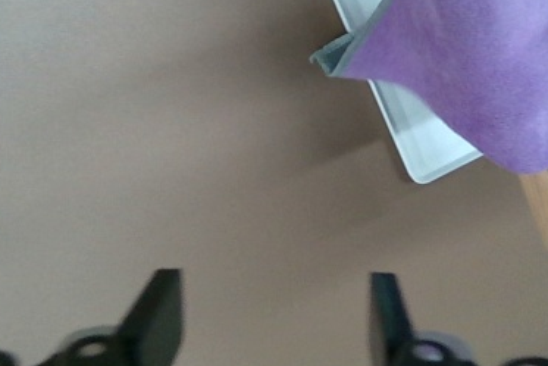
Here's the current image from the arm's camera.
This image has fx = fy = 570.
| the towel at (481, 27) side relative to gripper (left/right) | right |
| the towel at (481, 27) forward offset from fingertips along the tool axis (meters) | 0.081 |
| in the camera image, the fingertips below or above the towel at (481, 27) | below |
